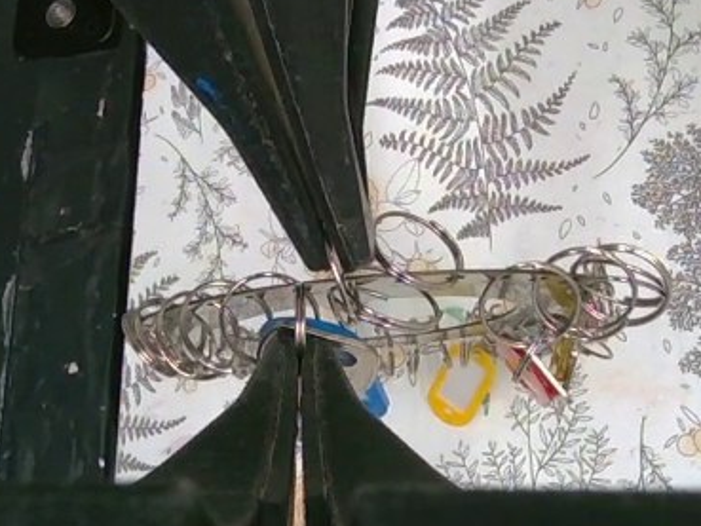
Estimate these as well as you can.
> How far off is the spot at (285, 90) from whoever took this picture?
The spot at (285, 90) sits 0.121 meters from the camera.
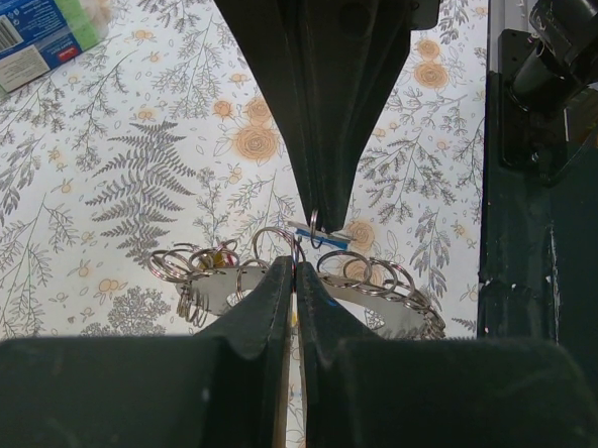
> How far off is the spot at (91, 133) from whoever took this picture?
The spot at (91, 133) sits 0.401 meters from the camera.
